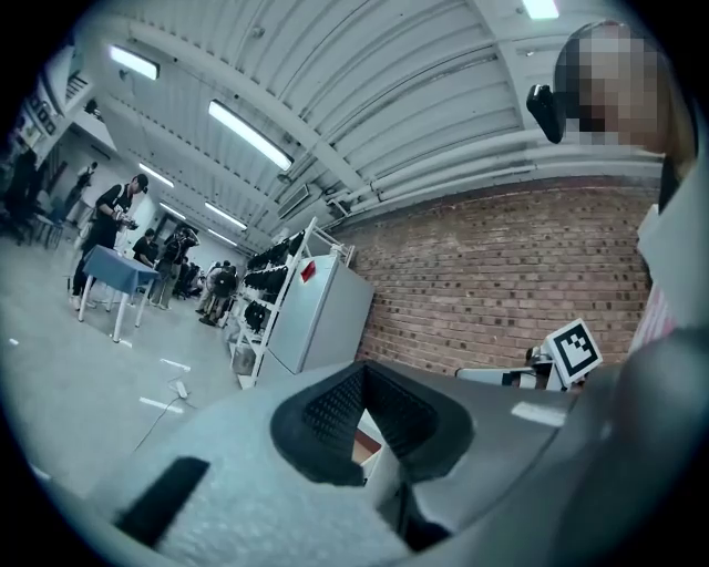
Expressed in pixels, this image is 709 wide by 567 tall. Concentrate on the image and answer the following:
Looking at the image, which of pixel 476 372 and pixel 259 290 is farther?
pixel 259 290

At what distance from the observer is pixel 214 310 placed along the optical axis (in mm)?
3194

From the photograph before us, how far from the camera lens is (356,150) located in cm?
166.9

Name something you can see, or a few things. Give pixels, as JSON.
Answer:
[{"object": "drawer", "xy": [366, 441]}]

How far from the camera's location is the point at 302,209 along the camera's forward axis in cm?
256.1

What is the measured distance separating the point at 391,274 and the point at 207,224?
5.601m

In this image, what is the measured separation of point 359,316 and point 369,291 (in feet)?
0.779

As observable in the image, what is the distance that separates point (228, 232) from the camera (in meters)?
4.278

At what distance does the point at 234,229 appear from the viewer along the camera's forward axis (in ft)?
13.767

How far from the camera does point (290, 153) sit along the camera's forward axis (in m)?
1.829

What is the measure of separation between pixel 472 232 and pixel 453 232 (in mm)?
161

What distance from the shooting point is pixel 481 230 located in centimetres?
112.2

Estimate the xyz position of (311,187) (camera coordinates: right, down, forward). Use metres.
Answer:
(-0.696, -1.319, 2.185)

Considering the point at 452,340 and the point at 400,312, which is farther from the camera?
the point at 400,312

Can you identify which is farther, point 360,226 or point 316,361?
point 360,226

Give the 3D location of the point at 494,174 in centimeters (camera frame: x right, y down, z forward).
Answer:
(112.6, -88.0, 103.8)

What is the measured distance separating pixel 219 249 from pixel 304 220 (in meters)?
3.904

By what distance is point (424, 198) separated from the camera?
164.9 cm
